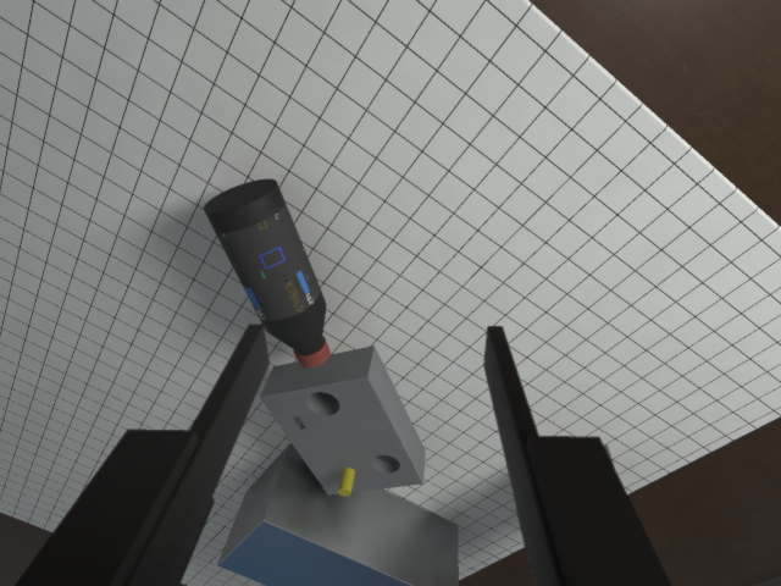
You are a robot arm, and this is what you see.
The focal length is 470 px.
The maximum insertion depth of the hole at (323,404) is 24mm.
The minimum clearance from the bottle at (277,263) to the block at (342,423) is 22mm.
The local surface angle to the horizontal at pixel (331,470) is 0°.
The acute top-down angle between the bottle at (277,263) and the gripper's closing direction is 76°.
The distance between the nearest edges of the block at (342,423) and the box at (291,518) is 4mm.
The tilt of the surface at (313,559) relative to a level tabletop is 0°.
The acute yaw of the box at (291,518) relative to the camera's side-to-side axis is 34°.
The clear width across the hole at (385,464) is 29mm.
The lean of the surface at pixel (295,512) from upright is 0°.
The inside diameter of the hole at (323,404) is 32mm.
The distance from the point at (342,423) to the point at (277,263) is 183mm.
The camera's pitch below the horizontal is 55°.
